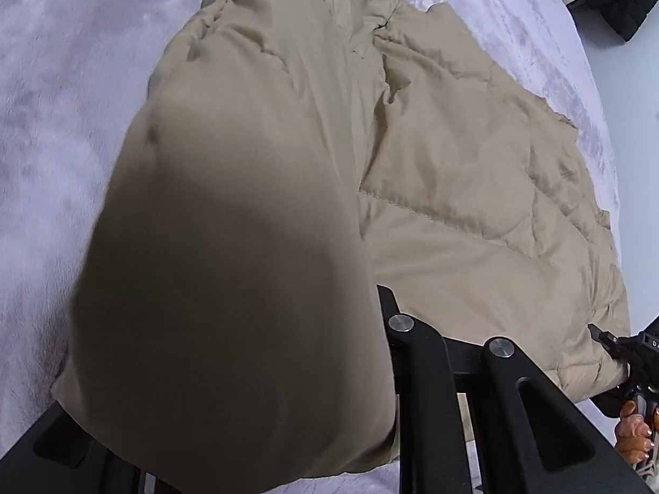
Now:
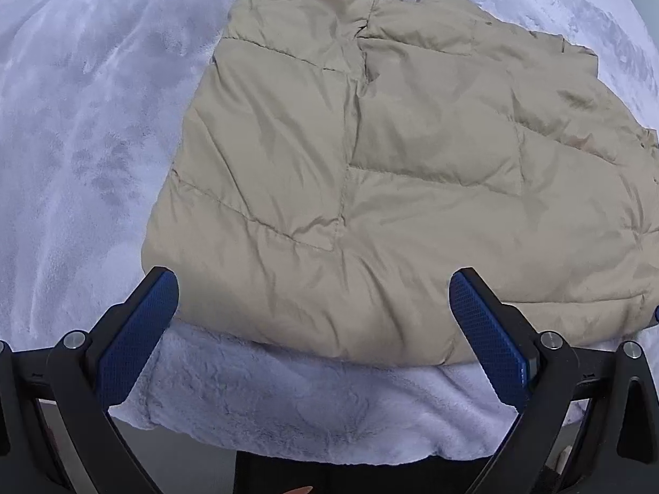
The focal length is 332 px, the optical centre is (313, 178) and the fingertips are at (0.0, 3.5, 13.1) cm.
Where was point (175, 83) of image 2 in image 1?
[120, 29]
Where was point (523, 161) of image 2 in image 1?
[535, 221]
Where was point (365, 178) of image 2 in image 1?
[380, 211]
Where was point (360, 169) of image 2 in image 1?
[373, 197]
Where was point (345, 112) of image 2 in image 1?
[369, 118]
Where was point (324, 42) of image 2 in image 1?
[357, 21]
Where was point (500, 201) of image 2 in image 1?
[518, 261]
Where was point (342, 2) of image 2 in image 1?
out of view
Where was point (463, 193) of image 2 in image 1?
[487, 247]
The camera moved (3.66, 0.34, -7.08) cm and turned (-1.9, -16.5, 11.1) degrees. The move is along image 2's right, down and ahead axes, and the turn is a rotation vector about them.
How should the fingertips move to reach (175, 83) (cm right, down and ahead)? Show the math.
Match in image 1: (120, 29)
Lens distortion: too large to triangulate
Estimated depth ≈ 26.0 cm
Right of the camera ≈ -11.8 cm
Down from the camera ≈ -8.2 cm
From the fingertips = (right, down, depth) − fingertips = (-11.8, -8.2, 26.0) − (0.0, 3.5, 13.1) = (-11.8, -11.7, 12.9) cm
Would the fingertips close on that exact spot? no
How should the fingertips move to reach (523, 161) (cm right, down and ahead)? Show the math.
Match in image 1: (535, 221)
Lens distortion: too large to triangulate
Estimated depth ≈ 19.4 cm
Right of the camera ≈ 14.4 cm
Down from the camera ≈ -1.2 cm
From the fingertips = (right, down, depth) − fingertips = (14.4, -1.2, 19.4) − (0.0, 3.5, 13.1) = (14.4, -4.7, 6.3) cm
Would the fingertips close on that exact spot? no
